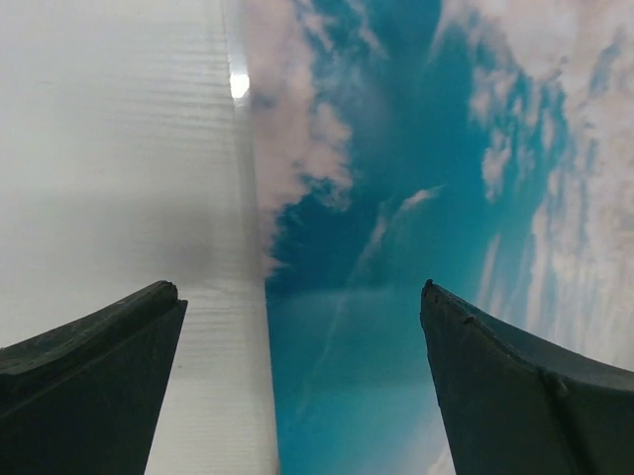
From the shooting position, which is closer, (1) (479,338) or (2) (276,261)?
(1) (479,338)

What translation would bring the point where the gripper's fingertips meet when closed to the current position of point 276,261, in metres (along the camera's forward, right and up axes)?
(0.037, -0.011, 0.008)

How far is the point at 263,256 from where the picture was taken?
7.33 inches

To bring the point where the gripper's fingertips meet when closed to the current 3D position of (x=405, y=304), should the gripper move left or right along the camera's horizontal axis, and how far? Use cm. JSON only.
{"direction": "right", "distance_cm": 4.7}

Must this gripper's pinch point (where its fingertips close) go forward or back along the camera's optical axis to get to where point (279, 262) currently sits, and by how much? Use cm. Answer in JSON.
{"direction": "forward", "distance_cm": 3.7}

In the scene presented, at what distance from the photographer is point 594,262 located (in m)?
0.20

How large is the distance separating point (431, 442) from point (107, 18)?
0.24 meters

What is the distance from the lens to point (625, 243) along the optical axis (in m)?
0.20

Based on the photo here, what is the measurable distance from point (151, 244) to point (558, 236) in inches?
7.13

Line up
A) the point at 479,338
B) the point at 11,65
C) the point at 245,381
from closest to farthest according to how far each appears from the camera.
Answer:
the point at 479,338, the point at 11,65, the point at 245,381

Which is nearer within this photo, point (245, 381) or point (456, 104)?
point (456, 104)

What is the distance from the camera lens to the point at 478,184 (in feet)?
0.60

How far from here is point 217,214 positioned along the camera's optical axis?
0.18 m

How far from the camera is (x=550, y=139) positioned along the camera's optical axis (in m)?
0.18

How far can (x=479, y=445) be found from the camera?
94 millimetres

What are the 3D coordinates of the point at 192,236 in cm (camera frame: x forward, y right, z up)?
(18.3, -5.3, 0.1)

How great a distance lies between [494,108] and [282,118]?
0.286ft

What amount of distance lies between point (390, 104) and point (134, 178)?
109 mm

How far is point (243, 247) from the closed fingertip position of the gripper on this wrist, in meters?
0.05

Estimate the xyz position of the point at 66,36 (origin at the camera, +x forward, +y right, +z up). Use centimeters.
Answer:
(16.0, -9.4, 7.6)

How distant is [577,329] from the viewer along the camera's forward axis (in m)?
0.21

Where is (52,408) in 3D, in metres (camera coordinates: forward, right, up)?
(0.077, -0.048, -0.031)

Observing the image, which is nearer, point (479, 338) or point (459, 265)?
point (479, 338)

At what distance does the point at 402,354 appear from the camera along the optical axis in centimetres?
20.4

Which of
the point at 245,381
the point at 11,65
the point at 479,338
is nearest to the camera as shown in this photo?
the point at 479,338

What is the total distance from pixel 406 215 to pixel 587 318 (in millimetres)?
108

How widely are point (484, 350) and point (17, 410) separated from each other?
8.8cm
